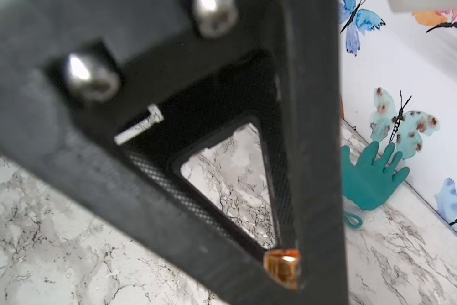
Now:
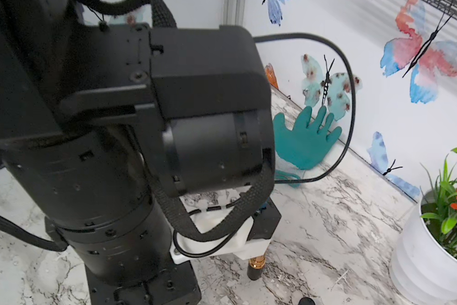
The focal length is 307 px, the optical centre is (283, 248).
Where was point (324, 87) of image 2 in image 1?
[394, 123]
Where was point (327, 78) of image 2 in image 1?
[399, 115]
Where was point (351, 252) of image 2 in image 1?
out of view
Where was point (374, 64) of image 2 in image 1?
out of view
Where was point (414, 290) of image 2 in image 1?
out of view
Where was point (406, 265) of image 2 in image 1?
out of view
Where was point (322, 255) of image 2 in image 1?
out of view
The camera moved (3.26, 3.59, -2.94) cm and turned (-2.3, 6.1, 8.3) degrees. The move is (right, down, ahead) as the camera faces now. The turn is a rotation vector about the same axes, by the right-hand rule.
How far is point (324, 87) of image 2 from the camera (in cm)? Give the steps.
In image 1: (394, 123)
Lens distortion: small, but non-square pixels can throw off triangulation
Depth by eye ≈ 62.9 cm
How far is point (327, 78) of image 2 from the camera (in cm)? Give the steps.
In image 1: (399, 115)
Lens distortion: small, but non-square pixels can throw off triangulation
Depth by eye ≈ 61.7 cm
